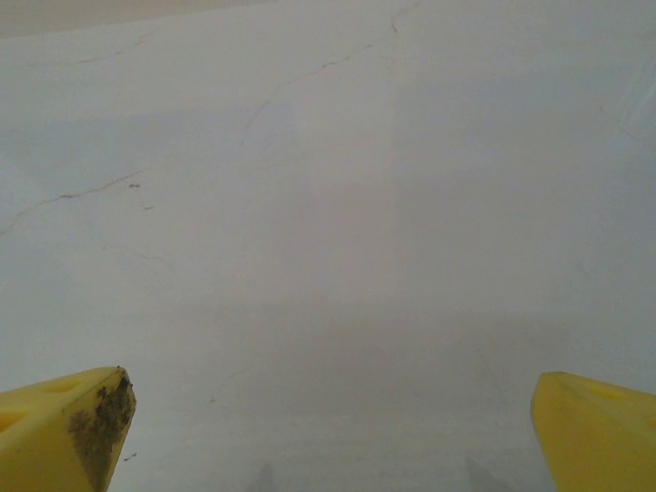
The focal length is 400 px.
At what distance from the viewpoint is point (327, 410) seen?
146 mm

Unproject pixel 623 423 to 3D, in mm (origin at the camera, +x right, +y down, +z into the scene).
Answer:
(50, 30, 67)

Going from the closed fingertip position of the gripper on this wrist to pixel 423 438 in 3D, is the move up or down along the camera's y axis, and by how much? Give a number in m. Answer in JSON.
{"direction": "down", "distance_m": 0.032}

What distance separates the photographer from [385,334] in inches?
6.33

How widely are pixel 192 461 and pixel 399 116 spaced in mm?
205

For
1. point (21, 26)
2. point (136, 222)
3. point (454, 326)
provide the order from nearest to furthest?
point (454, 326), point (136, 222), point (21, 26)

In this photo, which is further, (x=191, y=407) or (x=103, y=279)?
(x=103, y=279)

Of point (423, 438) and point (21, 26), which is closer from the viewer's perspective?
point (423, 438)

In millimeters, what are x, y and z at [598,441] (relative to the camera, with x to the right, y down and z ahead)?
(49, 35, 72)

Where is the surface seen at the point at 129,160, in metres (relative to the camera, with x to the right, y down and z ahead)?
(-0.122, -0.053, 0.249)

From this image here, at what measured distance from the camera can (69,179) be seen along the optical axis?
24.5cm

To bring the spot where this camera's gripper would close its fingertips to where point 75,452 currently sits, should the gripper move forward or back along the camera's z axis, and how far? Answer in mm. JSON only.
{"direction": "back", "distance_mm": 19}

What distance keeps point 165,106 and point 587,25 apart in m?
0.30

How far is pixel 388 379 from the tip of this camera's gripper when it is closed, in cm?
6.2

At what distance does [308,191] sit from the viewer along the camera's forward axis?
0.21m

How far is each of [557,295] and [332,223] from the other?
0.335 feet

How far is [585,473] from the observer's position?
0.249 feet

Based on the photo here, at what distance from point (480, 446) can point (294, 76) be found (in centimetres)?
24.9

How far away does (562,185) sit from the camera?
0.19 metres

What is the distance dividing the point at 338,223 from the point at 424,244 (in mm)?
42

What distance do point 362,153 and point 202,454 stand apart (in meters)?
0.17

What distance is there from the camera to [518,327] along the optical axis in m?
0.15

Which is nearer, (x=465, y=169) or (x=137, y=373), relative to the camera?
(x=137, y=373)

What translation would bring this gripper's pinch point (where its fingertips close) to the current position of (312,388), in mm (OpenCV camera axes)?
(-7, 20, 58)

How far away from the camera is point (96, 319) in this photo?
0.18 meters

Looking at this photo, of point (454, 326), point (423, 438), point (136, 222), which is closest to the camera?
point (423, 438)

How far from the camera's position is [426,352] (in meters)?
0.15
